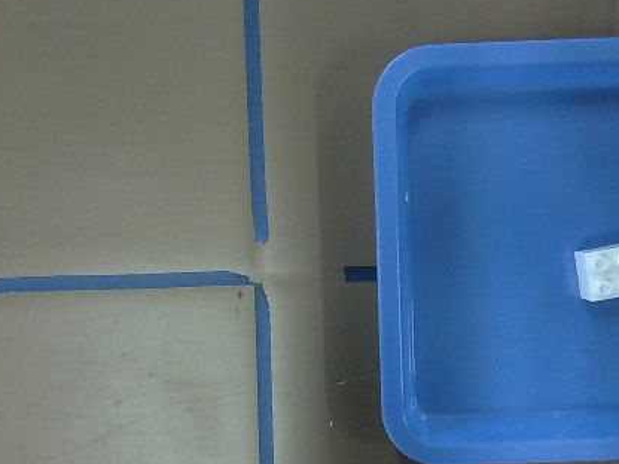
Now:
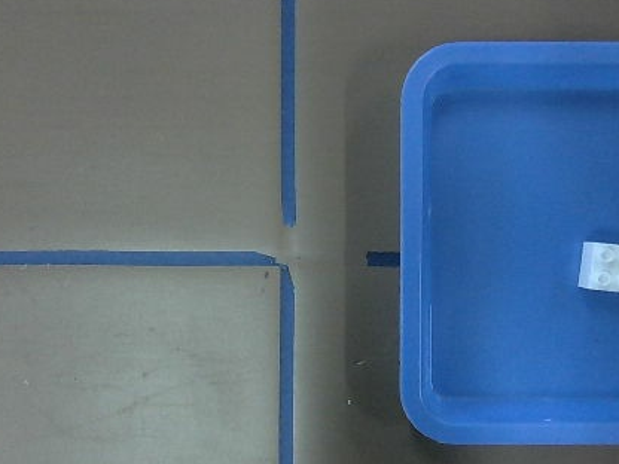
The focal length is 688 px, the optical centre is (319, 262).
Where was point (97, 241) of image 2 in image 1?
[62, 266]
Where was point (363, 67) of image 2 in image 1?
[333, 73]
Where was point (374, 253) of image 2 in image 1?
[351, 268]
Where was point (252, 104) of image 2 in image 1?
[217, 117]
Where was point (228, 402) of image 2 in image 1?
[205, 428]
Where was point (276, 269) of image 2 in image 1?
[249, 289]
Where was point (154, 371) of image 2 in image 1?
[127, 398]
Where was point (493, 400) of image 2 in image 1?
[481, 417]
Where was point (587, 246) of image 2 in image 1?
[578, 256]
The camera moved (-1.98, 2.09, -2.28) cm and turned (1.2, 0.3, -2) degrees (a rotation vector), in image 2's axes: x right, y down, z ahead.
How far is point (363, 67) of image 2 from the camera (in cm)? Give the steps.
Match in image 1: (333, 73)
Lens distortion: small
Without the rotation = (333, 73) rotated by (-1.2, -0.3, 2) degrees = (336, 89)
Shift in x = 336 - 363 = -27 px
Pixels from centre = 336 - 319 = 17 px
Depth = (focal length * move right - pixels from centre * move ahead) / shift = (688 * (-1.98) - 17 * (-2.28)) / (-27) = (-1362.24 - (-38.76)) / (-27) = -1323.48 / (-27) = 49.0 cm
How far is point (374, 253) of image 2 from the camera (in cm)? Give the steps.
Match in image 1: (351, 268)
Lens distortion: small
Without the rotation = (351, 268) rotated by (-1.2, -0.3, 2) degrees = (347, 283)
Shift in y = 283 - 253 = 30 px
Pixels from centre = 283 - 262 = 21 px
Depth = (focal length * move down - pixels from centre * move ahead) / shift = (688 * 2.09 - 21 * (-2.28)) / 30 = (1437.92 - (-47.88)) / 30 = 1485.8 / 30 = 49.5 cm
